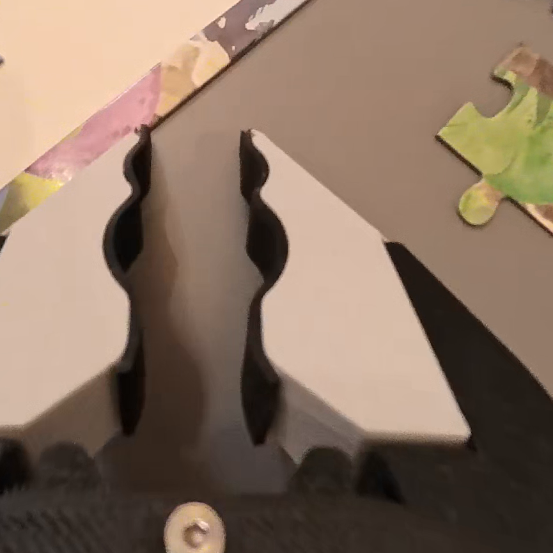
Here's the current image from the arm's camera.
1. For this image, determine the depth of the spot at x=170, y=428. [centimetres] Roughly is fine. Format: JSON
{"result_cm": 14}
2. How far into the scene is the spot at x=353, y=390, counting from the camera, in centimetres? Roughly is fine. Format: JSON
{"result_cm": 7}
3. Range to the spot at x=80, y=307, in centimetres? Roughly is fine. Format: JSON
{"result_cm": 8}
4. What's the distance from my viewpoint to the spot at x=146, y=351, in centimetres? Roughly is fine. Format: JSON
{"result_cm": 14}
